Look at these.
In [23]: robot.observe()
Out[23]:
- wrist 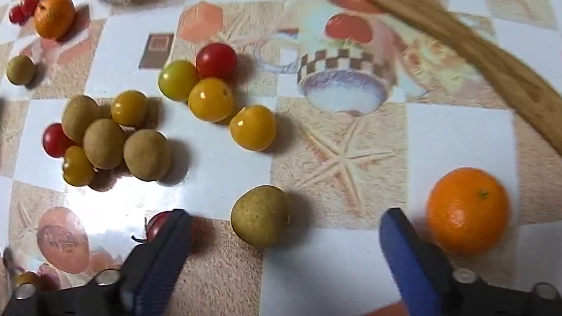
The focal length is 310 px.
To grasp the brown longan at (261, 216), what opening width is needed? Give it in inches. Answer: 1.0 inches
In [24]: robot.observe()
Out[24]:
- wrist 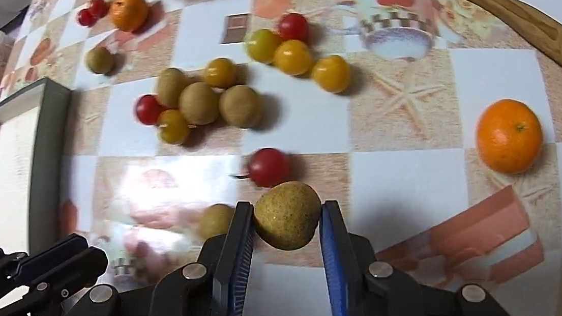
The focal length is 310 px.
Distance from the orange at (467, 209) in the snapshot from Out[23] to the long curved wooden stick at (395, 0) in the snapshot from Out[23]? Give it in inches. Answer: 4.6 inches
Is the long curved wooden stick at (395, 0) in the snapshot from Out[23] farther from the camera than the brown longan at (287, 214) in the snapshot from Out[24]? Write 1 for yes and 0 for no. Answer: 1
